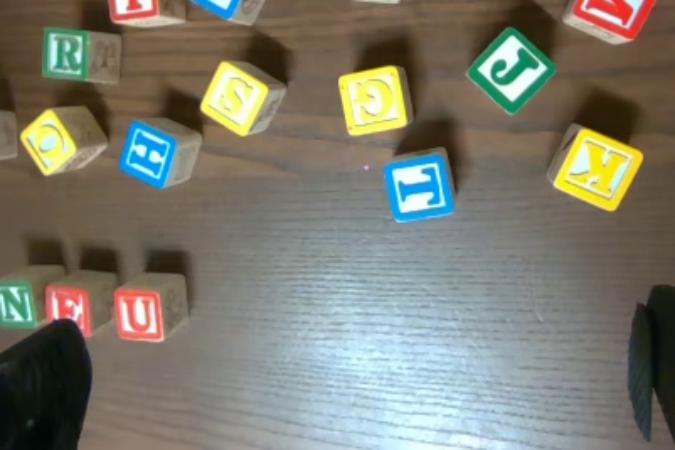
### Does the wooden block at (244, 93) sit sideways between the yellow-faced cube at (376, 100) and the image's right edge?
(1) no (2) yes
(1)

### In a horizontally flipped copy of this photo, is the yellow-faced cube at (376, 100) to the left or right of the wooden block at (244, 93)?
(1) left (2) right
(1)

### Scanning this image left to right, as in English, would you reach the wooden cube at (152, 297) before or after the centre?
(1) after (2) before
(2)

